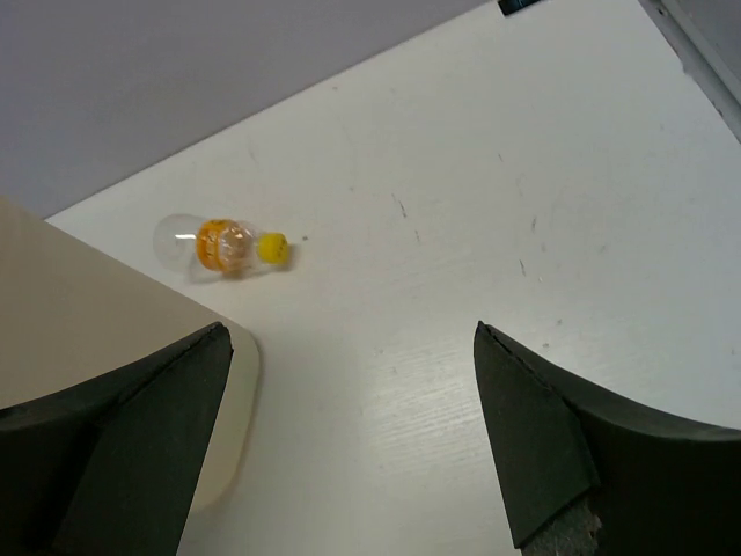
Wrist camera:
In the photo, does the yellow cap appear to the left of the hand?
yep
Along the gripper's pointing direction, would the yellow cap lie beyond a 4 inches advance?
yep
